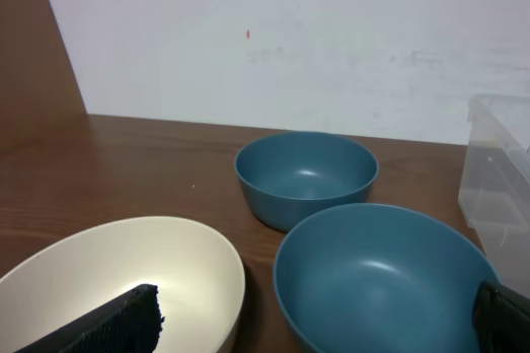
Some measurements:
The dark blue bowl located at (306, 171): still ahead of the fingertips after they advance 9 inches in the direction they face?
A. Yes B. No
A
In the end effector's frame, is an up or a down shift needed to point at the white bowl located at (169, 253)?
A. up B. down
B
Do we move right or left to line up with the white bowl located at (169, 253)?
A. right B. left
B
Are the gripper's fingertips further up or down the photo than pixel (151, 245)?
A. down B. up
A
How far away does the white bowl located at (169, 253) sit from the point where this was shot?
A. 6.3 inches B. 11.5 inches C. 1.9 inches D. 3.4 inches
B
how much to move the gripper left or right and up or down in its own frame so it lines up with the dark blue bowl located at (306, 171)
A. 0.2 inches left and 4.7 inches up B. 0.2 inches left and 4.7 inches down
B
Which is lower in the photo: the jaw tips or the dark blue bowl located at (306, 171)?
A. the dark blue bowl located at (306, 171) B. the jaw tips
B
